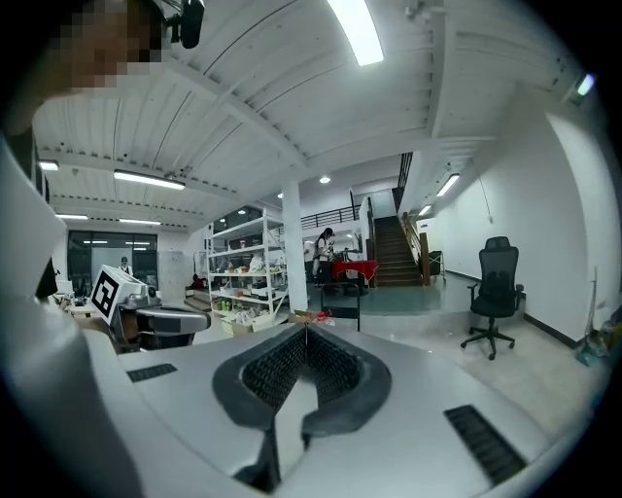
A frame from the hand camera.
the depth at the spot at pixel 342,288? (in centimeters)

384.4 centimeters

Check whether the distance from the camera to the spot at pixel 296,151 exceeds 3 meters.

No

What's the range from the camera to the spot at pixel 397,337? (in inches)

64.9 inches

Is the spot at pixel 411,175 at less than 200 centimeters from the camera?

No

